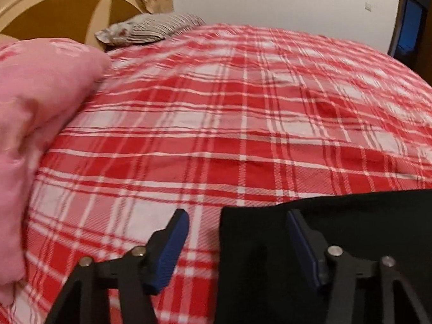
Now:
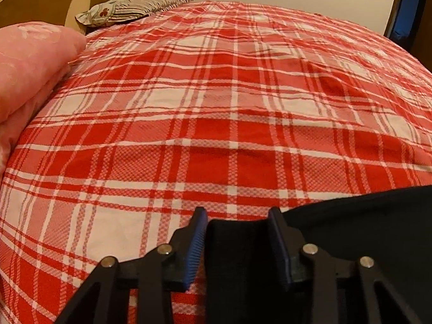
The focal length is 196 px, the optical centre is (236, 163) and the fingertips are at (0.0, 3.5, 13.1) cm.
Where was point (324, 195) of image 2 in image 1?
[311, 194]
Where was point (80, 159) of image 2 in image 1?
[118, 164]
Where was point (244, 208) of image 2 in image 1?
[250, 202]
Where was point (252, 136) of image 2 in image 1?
[257, 151]
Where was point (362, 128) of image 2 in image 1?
[348, 144]
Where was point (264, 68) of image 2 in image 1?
[269, 95]
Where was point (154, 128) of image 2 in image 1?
[181, 143]
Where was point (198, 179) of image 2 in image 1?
[216, 181]
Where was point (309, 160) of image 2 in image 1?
[300, 169]
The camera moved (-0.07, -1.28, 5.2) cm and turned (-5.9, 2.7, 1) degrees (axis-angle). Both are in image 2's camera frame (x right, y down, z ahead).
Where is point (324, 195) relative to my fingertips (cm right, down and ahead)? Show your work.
Same point in image 1: (311, 194)
Lens distortion: small
With the camera's turn undone = (311, 194) rotated by (5.9, -2.7, -1) degrees = (300, 172)
Disparity in x = 300 - 324 = -24 px
Pixels from centre = 300 - 236 = 64 px
Depth = (focal length · move right - pixels from centre · move ahead) / disparity = (196 · (-0.07) - 64 · 5.2) / (-24) = (-13.72 - 332.8) / (-24) = -346.52 / (-24) = 14.4 cm
Right of the camera ≈ 7.1 cm
Down from the camera ≈ 2.6 cm
From the fingertips = (right, down, depth) - fingertips = (7.1, 2.6, 14.4) - (0.0, 3.5, 13.1) = (7.1, -0.9, 1.3) cm
Between the fingers? no
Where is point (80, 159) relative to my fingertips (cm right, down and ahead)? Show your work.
Same point in image 1: (118, 164)
Lens distortion: too large to triangulate
Estimated depth ≈ 14.0 cm
Right of the camera ≈ -14.6 cm
Down from the camera ≈ -0.3 cm
From the fingertips = (right, down, depth) - fingertips = (-14.6, -0.3, 14.0) - (0.0, 3.5, 13.1) = (-14.6, -3.8, 0.9) cm
Between the fingers? no
